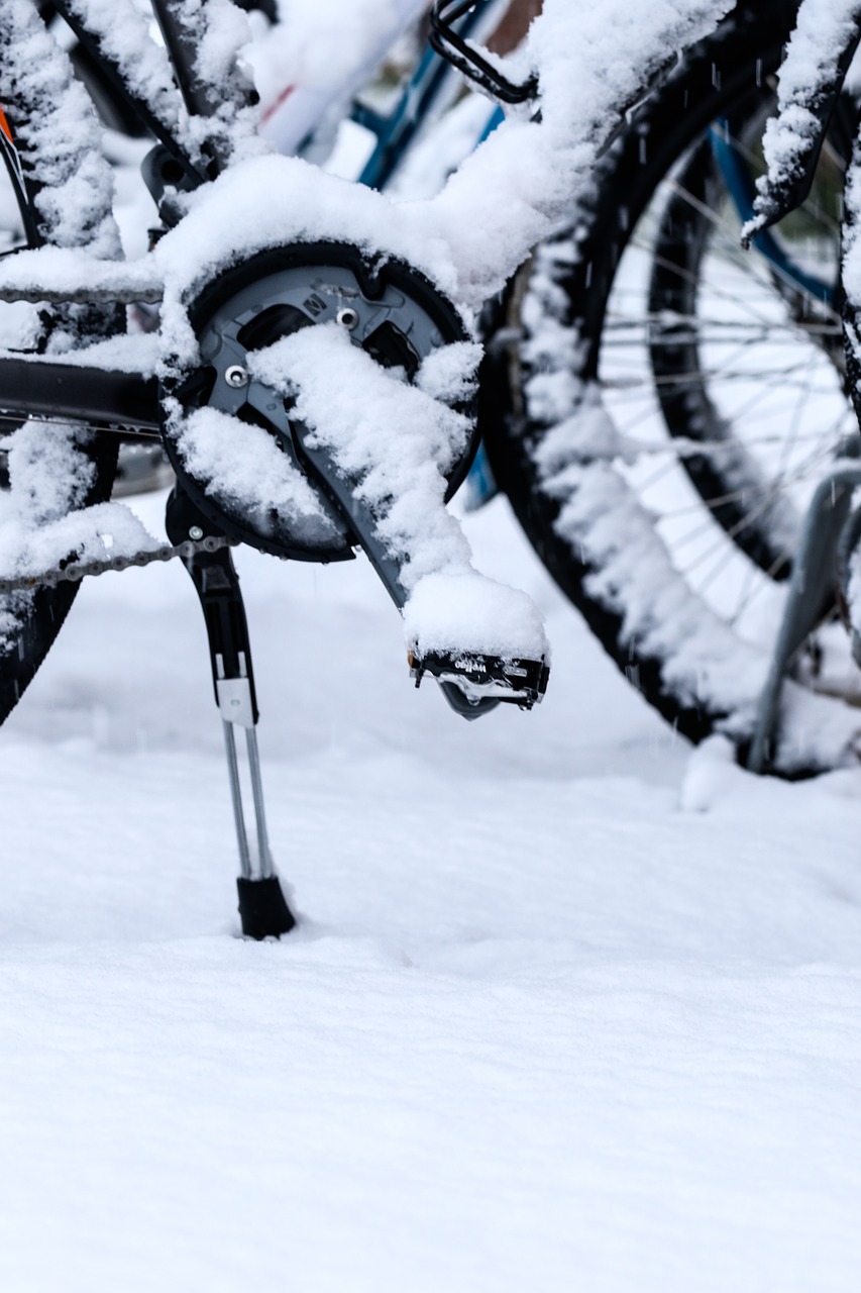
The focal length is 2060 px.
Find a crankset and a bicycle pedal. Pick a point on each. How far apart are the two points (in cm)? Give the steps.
Crankset: at (265, 412), depth ~ 132.0 cm
Bicycle pedal: at (485, 675), depth ~ 125.0 cm
Offset in the image plane ~ 21.8 cm
Depth offset = 132.0 - 125.0 = 7.0 cm
Distance = sqrt(offset in the image plane**2 + depth offset**2) = sqrt(21.8**2 + 7.0**2) = 22.9 cm
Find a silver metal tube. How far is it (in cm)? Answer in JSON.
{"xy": [237, 800], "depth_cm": 138.8}
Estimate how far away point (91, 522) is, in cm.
136.7
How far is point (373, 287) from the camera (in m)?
1.31
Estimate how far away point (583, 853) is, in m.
1.63
